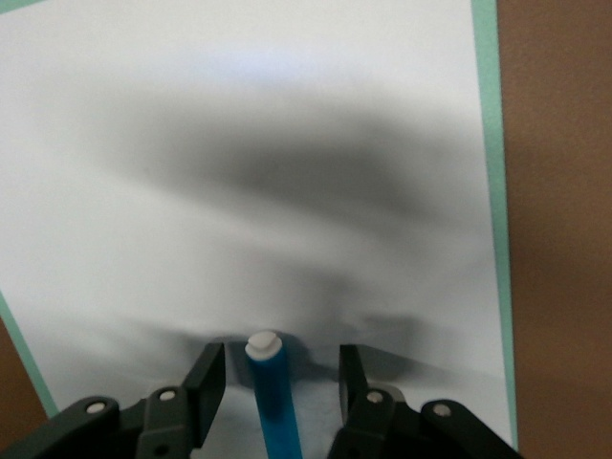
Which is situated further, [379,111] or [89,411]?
[379,111]

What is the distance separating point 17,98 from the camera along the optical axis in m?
0.140

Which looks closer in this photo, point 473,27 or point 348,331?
point 473,27

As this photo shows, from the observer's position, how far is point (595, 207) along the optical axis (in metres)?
0.135

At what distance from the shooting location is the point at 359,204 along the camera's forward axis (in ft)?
0.461

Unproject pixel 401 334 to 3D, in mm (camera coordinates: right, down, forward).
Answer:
(39, 43, 154)

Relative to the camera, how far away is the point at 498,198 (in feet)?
0.447

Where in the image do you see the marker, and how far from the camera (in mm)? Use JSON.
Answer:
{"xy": [273, 392], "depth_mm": 152}

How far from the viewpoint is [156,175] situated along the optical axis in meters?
0.144

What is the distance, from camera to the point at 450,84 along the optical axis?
0.415 feet

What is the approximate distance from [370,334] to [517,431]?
0.274ft

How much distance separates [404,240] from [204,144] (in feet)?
0.277

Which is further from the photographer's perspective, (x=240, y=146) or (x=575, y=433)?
(x=575, y=433)

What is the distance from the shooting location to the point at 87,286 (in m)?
0.160

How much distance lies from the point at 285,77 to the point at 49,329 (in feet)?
0.505

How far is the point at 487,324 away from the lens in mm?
150

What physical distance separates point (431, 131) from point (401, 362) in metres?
0.096

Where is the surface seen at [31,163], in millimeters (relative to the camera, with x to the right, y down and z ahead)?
(-111, -27, 147)
